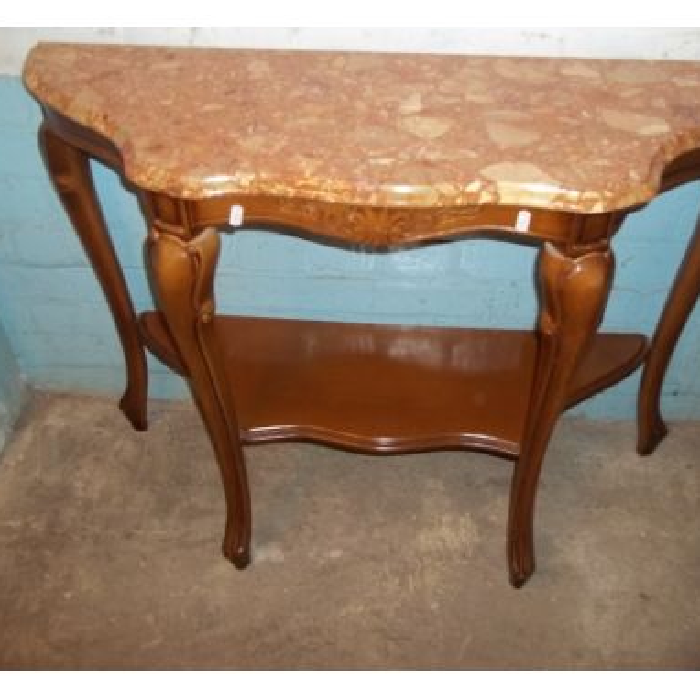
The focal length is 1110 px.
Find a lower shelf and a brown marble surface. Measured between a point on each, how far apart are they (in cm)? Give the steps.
Lower shelf: pixel (391, 382), depth ≈ 214.8 cm
Brown marble surface: pixel (398, 121), depth ≈ 165.8 cm
Gap in the image plane ≈ 40.2 cm
Depth gap = 214.8 − 165.8 = 49.0 cm
Distance = √(gap in the image plane² + depth gap²) = √(40.2² + 49.0²) = 63.4 cm
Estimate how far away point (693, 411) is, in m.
2.502
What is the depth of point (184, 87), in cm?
172.8
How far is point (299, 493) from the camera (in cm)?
237.9
